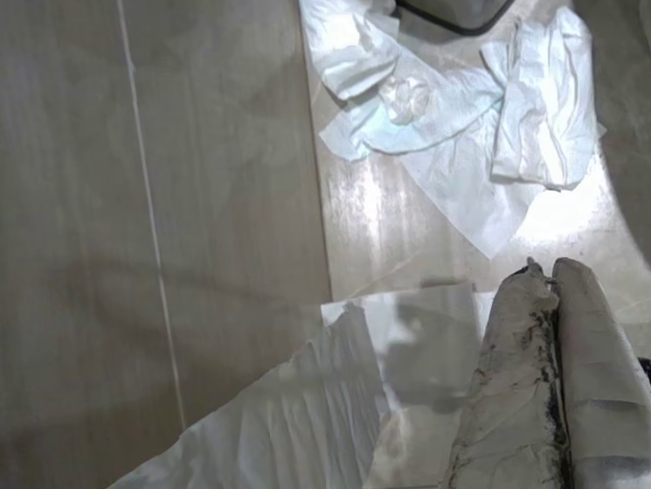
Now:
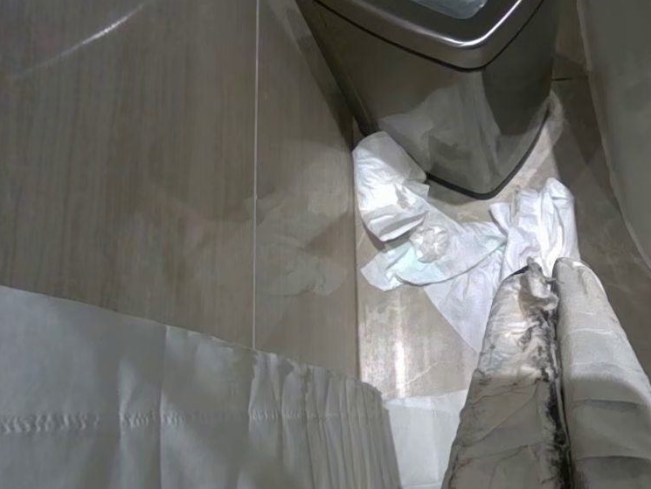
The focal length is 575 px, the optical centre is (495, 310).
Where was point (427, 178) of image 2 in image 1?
[397, 6]
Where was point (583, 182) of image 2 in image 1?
[603, 10]
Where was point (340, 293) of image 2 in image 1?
[295, 165]
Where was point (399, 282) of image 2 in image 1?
[369, 150]
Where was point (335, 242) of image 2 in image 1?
[282, 98]
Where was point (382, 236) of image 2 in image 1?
[341, 93]
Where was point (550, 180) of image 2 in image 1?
[560, 10]
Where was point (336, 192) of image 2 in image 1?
[277, 24]
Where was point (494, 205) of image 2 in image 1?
[486, 45]
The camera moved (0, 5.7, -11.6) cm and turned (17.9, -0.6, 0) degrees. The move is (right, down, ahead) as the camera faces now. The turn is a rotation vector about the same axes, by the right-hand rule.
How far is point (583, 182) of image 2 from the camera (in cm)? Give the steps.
Same point in image 1: (603, 10)
Lens distortion: small
Without the rotation = (603, 10) rotated by (-17.9, 0.6, 0) degrees = (598, 212)
Parallax in y = 212 − 182 = 30 px
Pixels from centre = 212 − 310 = -98 px
Depth = (focal length × move down − pixels from centre × move ahead) / parallax = (575 × 5.7 − (-98) × (-11.6)) / 30 = (3277.5 − 1136.8) / 30 = 2140.7 / 30 = 71.4 cm
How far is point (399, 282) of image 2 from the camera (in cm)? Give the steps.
Same point in image 1: (369, 150)
Lens distortion: small
Without the rotation = (369, 150) rotated by (-17.9, 0.6, 0) degrees = (380, 334)
Parallax in y = 334 − 282 = 52 px
Pixels from centre = 334 − 310 = 24 px
Depth = (focal length × move down − pixels from centre × move ahead) / parallax = (575 × 5.7 − 24 × (-11.6)) / 52 = (3277.5 − (-278.4)) / 52 = 3555.9 / 52 = 68.4 cm
